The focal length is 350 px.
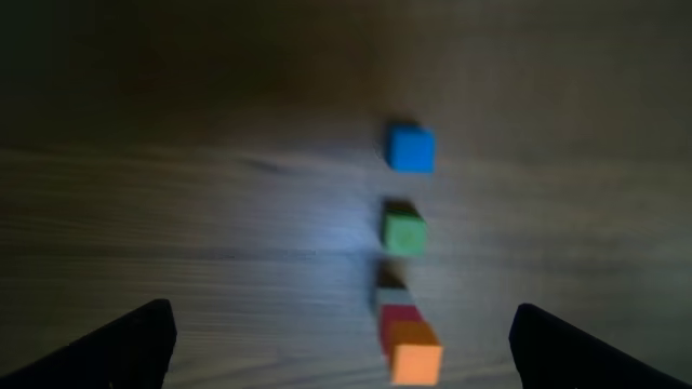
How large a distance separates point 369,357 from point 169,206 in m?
0.194

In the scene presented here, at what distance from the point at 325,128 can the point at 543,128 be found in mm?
160

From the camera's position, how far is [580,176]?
0.264 m

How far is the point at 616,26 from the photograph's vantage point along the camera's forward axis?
0.811ft

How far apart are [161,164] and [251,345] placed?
15.3cm

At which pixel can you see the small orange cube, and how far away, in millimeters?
[416, 362], 200 millimeters

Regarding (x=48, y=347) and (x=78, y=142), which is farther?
(x=48, y=347)

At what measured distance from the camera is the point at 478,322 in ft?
0.923

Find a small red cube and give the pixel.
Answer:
[399, 317]

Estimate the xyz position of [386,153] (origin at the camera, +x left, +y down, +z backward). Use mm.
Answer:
(-35, -30, -253)

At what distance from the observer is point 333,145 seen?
0.251 meters

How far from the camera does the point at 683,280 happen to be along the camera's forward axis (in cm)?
28.4

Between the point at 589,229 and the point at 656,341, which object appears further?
the point at 656,341

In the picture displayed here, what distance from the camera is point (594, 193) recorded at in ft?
0.877

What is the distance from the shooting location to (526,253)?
10.74 inches

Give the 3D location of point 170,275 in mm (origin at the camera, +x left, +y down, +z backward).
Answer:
(126, 60, -261)

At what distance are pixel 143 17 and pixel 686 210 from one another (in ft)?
1.395

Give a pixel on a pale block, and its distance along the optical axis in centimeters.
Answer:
[391, 292], 26.7 centimeters

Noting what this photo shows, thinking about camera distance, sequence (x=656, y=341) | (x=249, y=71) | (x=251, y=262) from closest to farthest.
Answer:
(x=249, y=71)
(x=251, y=262)
(x=656, y=341)

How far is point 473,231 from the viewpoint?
0.267 metres
